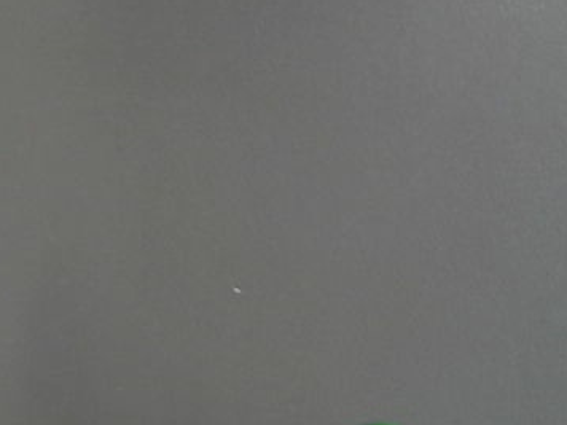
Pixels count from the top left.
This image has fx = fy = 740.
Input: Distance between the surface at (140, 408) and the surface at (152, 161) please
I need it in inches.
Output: 2.6 in
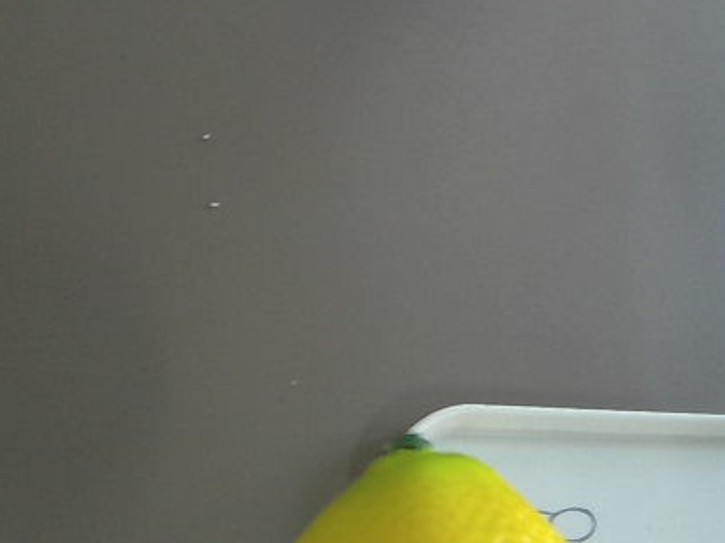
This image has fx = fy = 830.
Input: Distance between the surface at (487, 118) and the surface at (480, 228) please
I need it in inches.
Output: 1.9 in
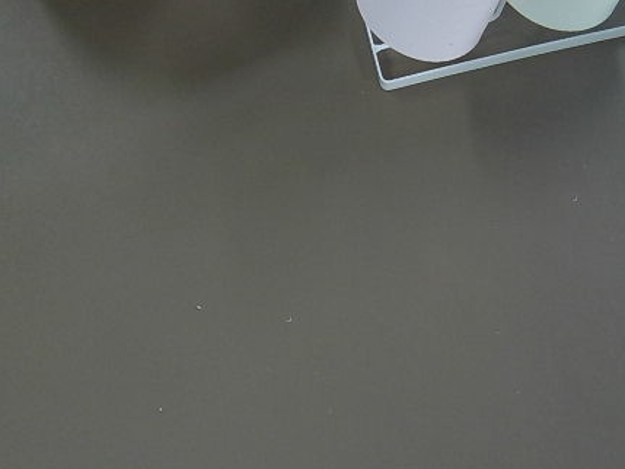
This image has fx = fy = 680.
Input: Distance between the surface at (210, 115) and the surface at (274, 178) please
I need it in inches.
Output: 2.4 in
